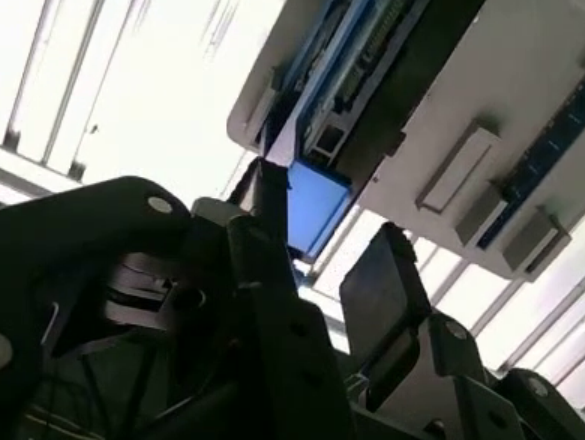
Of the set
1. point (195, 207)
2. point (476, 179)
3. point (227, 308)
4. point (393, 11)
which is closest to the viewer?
point (227, 308)

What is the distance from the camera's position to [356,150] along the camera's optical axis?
18.2 cm

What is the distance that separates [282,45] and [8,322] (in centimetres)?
26.6

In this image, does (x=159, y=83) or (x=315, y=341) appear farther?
(x=159, y=83)

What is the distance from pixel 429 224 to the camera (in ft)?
1.174

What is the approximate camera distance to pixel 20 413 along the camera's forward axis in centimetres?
6.7

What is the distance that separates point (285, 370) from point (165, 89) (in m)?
0.276

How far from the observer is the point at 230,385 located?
8.7cm

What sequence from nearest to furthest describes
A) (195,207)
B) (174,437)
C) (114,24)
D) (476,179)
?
(174,437) → (195,207) → (114,24) → (476,179)

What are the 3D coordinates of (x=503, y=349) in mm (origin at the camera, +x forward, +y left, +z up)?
(414, -148, -91)

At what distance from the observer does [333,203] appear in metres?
0.185

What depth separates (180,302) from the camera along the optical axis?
110mm

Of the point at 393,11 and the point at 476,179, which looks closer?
the point at 393,11

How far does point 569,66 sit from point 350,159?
0.636 feet

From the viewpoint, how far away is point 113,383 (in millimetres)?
1437

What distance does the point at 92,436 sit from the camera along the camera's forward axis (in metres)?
1.483

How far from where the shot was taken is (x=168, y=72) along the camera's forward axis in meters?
0.328

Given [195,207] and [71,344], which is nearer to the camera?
[71,344]

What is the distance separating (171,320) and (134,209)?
0.022 m

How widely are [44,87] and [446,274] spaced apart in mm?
267

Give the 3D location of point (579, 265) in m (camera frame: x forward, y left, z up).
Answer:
(0.382, -0.185, -0.029)

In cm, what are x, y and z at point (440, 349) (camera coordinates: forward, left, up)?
(11.5, -2.9, -2.5)

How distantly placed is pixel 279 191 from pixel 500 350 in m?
0.328
